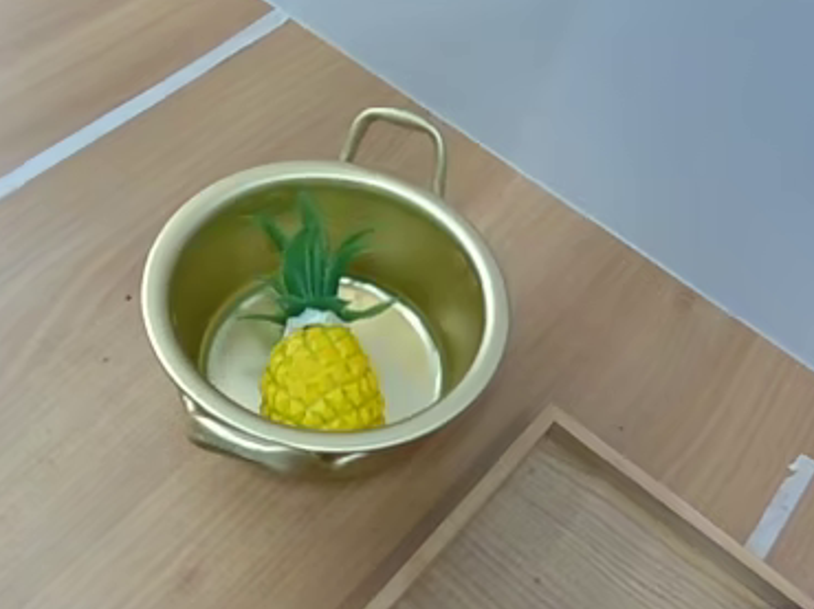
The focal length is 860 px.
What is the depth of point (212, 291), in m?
0.431
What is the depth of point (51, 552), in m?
0.382
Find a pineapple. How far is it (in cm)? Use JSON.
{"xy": [317, 381], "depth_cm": 37.8}
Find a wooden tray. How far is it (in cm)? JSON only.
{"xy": [575, 605], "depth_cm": 40.3}
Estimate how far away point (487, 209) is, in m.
0.528
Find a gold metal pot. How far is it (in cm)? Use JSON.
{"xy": [434, 348], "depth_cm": 46.1}
